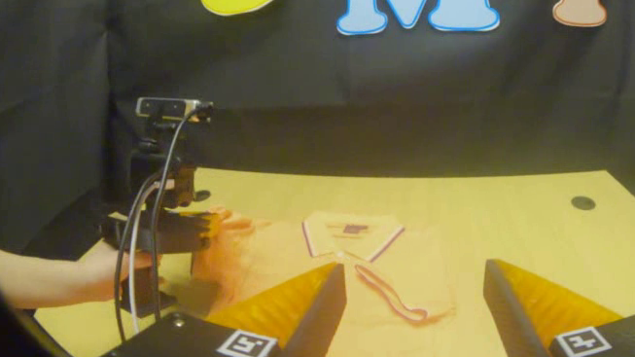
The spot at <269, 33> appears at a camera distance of 25.2 inches.
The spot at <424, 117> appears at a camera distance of 23.9 inches.
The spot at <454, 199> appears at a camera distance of 22.1 inches.
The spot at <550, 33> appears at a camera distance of 16.5 inches.
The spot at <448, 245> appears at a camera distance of 17.7 inches.
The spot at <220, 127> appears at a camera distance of 31.9 inches.
